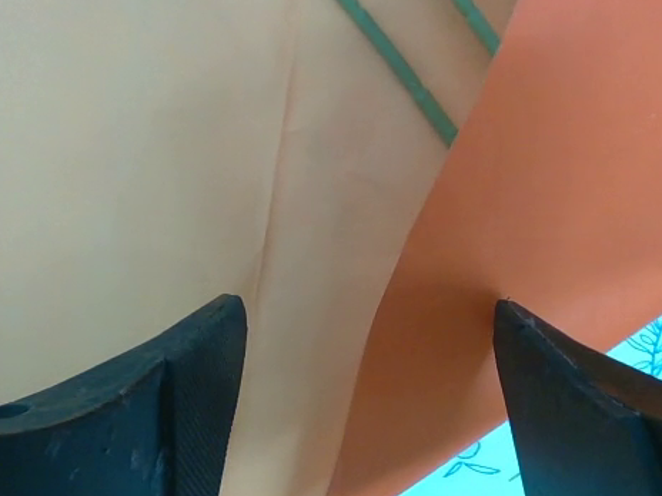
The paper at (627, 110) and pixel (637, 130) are 7 millimetres apart.
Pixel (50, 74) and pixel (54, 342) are 86 millimetres apart.
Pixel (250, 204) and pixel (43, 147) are 68 millimetres apart.
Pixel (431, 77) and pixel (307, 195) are 54 millimetres apart.
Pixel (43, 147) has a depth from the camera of 181 millimetres.
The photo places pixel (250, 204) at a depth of 179 millimetres.
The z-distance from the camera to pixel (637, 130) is 158 millimetres.
